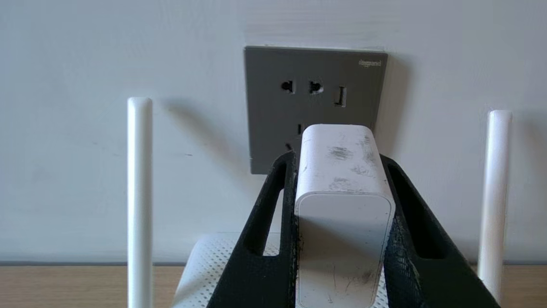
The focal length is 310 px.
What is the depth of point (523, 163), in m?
0.25
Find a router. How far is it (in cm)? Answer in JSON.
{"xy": [192, 283], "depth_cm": 23.8}
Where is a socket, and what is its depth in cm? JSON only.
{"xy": [315, 102], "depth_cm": 20.3}
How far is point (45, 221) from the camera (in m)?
0.25
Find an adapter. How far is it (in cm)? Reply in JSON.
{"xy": [343, 216], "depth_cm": 9.4}
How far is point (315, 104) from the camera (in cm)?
20.4
